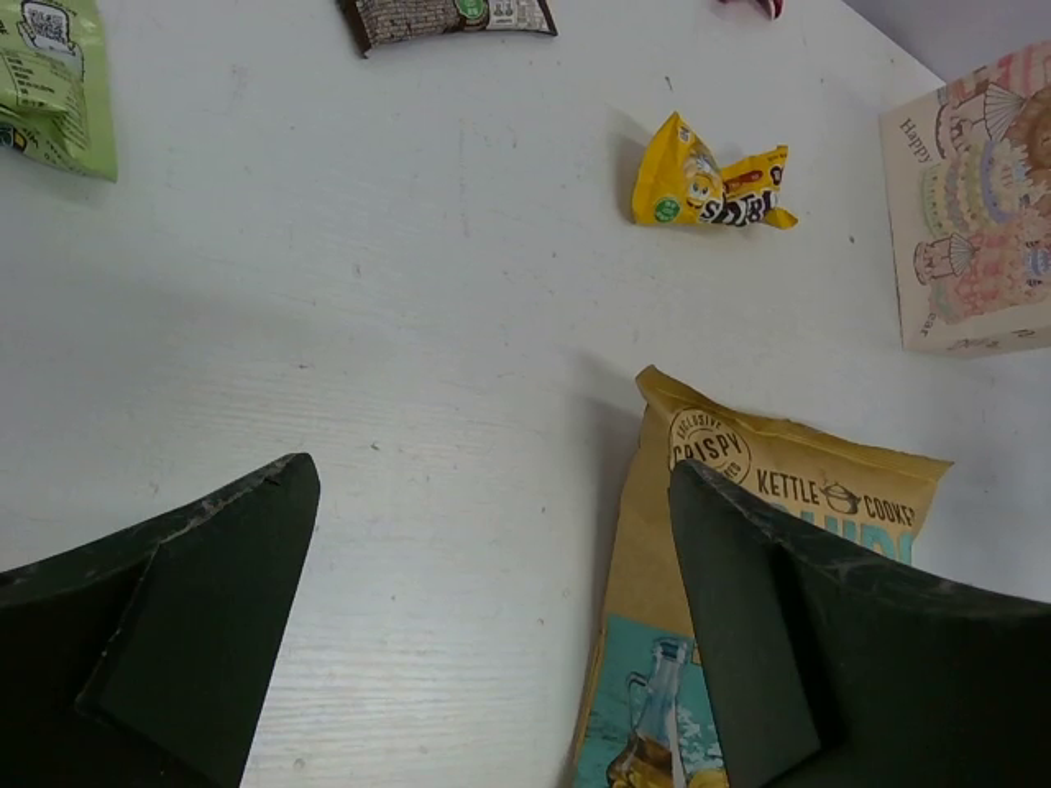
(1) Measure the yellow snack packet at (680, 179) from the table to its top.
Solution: Approx. 3.4 cm
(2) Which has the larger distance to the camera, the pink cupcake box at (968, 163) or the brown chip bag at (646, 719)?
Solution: The pink cupcake box
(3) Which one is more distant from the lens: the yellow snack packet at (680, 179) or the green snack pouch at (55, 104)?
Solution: The yellow snack packet
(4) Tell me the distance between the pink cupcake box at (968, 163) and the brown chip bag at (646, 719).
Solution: Approx. 47.7 cm
